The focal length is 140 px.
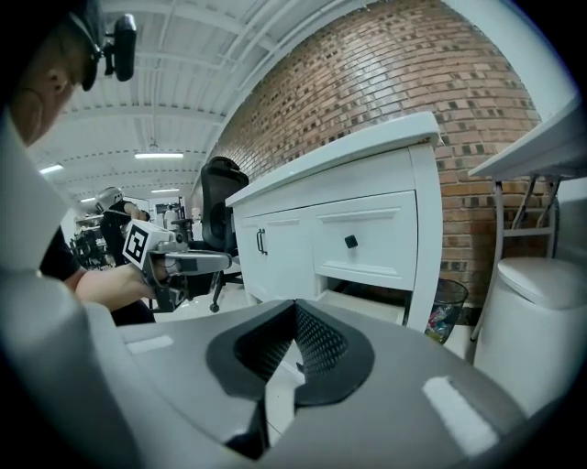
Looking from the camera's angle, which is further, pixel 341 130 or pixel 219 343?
pixel 341 130

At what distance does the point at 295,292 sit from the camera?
0.544m

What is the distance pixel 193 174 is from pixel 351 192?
17.489 ft

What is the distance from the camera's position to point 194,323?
0.178 feet

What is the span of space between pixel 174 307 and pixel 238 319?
0.769 ft

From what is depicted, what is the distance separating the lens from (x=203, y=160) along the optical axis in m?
3.406

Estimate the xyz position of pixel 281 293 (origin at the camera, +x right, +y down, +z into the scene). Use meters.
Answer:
(-0.063, 0.287, 0.623)

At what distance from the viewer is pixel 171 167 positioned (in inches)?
130.61

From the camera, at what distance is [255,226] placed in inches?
26.92

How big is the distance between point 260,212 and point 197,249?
2.395ft

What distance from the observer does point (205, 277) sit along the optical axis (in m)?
0.220

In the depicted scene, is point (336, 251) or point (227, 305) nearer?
point (336, 251)

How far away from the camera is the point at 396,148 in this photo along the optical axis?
0.713 feet

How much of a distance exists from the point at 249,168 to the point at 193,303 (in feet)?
5.087

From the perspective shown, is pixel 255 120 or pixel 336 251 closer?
pixel 336 251

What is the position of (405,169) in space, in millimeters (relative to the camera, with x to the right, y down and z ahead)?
(223, -127, 218)

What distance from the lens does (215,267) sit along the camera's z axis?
7.68 inches

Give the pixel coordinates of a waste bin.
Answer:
[447,306]
